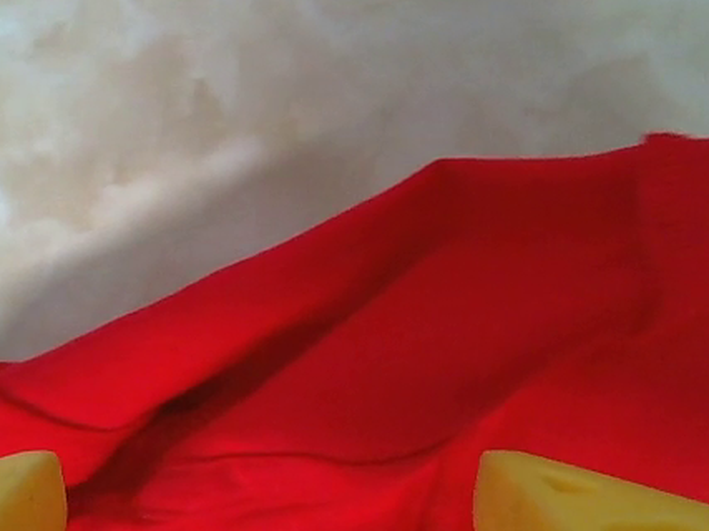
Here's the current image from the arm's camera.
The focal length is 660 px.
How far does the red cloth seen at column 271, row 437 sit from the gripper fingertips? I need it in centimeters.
~7.5 centimeters.
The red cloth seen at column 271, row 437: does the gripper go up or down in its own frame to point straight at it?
Down.
